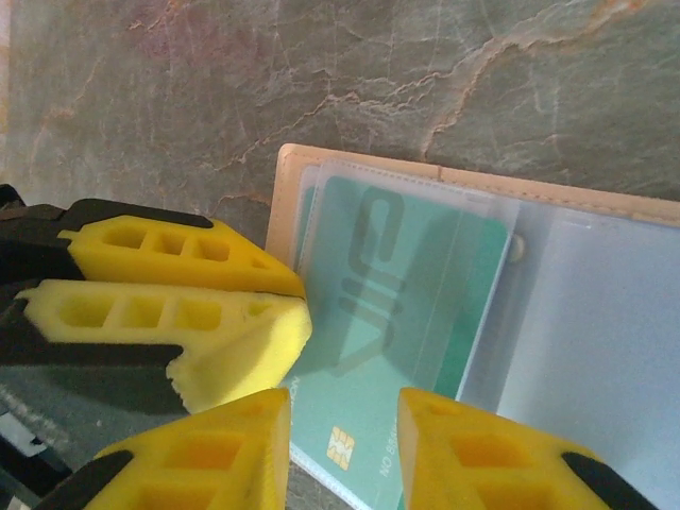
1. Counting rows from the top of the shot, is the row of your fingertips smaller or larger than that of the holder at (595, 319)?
Larger
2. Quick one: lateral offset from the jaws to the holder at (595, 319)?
Right: 5.2 cm
